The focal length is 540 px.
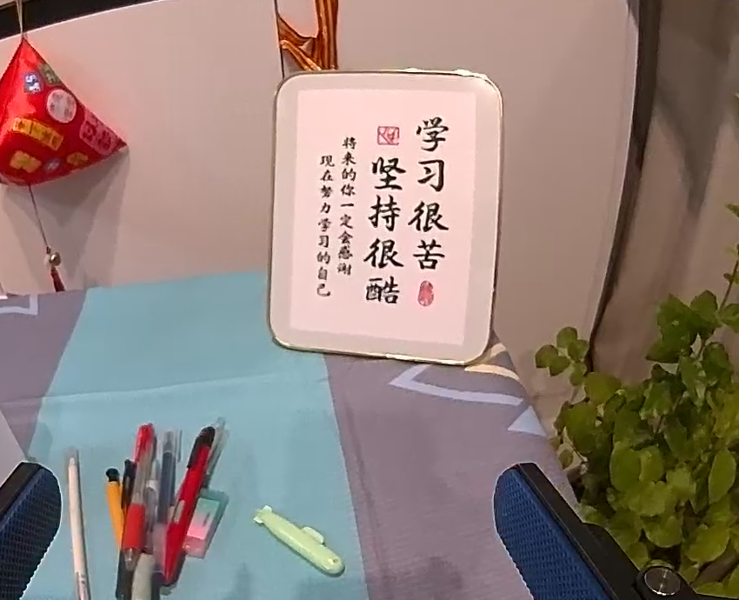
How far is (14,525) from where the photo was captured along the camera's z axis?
76 mm

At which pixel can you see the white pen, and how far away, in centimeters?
(78, 537), 29.2 centimeters

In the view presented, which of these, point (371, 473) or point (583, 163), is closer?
point (371, 473)

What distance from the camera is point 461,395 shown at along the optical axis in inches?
16.64

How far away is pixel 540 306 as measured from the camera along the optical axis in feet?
3.072

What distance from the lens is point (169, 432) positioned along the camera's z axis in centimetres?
38.3

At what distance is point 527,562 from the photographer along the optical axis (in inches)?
3.81

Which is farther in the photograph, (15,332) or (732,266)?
(732,266)

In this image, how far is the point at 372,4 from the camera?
62.9 centimetres

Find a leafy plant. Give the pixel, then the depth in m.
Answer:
[719, 457], 0.497 m

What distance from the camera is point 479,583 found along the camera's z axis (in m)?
0.285

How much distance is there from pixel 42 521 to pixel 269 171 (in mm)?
690

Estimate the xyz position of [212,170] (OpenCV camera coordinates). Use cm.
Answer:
(-21.8, -18.6, 71.9)

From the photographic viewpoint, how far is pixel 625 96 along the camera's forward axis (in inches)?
29.06

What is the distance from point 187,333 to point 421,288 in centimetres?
22.5

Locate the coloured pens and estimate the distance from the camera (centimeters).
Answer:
(161, 501), 31.7 centimeters

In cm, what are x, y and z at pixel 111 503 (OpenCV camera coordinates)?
(-17.2, 14.0, 31.5)

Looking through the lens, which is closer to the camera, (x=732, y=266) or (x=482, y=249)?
(x=482, y=249)

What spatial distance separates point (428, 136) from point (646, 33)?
1.839 ft

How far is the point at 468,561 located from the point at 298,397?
0.189 m

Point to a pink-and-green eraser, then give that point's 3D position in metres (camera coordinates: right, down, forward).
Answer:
[207, 523], at (-0.099, 0.143, 0.308)
